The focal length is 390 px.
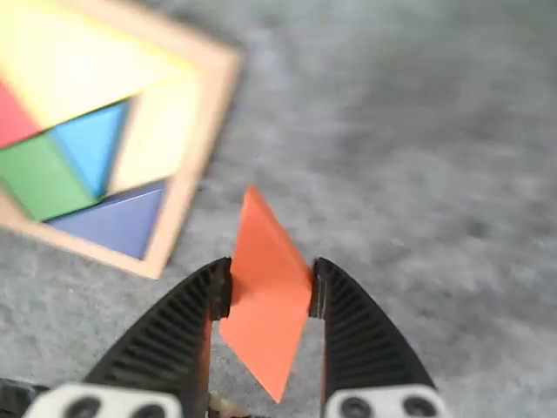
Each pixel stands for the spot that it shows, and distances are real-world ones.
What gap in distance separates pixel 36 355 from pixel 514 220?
0.281m

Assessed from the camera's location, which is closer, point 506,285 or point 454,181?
point 454,181

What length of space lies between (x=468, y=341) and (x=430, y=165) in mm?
114

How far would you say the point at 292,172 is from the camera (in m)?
0.173

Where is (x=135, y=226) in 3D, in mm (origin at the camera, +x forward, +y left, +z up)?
(181, 70, -8)

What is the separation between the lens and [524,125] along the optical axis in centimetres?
15.8

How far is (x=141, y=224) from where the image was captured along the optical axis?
0.180 m

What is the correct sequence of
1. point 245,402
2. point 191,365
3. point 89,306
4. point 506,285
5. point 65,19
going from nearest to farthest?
1. point 191,365
2. point 65,19
3. point 506,285
4. point 89,306
5. point 245,402

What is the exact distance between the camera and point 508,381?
235 mm

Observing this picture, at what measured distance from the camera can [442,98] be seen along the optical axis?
0.154 metres

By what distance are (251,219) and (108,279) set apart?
0.132 metres

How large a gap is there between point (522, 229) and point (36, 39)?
215 mm

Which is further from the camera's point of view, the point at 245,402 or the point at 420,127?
the point at 245,402

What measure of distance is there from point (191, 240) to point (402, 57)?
0.125m

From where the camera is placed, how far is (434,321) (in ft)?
0.701

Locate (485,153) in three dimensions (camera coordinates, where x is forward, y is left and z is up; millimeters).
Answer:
(164, -83, 23)

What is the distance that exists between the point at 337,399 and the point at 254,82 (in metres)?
0.119

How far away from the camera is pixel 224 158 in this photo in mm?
172

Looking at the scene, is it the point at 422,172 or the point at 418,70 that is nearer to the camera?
the point at 418,70

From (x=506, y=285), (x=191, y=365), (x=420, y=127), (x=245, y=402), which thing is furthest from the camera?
(x=245, y=402)

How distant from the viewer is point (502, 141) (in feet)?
0.529

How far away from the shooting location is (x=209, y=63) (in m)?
0.143

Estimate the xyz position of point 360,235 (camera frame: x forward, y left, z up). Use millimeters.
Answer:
(189, -35, -12)
